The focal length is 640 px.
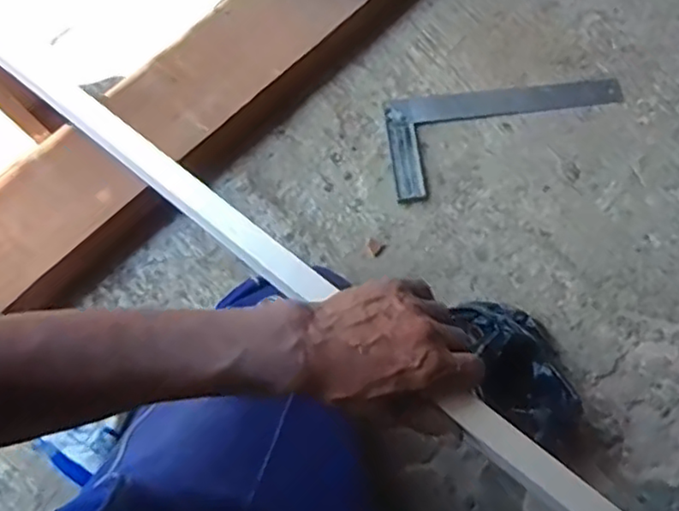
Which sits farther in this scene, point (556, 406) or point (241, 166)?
point (241, 166)

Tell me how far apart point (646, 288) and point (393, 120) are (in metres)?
0.409

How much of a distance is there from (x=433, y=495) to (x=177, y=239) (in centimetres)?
45.7

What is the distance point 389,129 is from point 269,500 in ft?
1.727

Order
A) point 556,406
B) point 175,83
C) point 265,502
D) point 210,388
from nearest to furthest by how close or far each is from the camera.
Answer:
point 210,388
point 265,502
point 556,406
point 175,83

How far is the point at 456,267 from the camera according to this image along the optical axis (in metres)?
0.832

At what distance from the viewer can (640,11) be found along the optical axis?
940 millimetres

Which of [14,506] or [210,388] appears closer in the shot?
[210,388]

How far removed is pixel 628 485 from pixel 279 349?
0.546m

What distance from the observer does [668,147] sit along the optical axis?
2.841 feet

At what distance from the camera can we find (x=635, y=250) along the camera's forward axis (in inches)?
32.61

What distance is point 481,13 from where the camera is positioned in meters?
0.941

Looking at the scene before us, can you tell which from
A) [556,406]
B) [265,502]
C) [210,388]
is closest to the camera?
[210,388]

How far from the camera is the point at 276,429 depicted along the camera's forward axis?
59.8 centimetres

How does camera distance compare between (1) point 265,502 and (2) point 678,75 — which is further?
(2) point 678,75

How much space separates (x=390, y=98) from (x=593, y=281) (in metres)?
0.381

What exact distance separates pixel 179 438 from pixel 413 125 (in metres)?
0.528

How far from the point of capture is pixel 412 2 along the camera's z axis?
3.103ft

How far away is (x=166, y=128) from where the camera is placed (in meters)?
0.842

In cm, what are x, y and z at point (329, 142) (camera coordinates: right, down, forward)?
(-1.3, -16.2, 89.5)

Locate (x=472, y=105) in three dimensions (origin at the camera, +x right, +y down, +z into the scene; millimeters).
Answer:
(195, -221, 903)

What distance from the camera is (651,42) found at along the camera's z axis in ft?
3.021

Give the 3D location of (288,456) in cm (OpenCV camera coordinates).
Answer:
(-4.3, 17.6, 58.6)
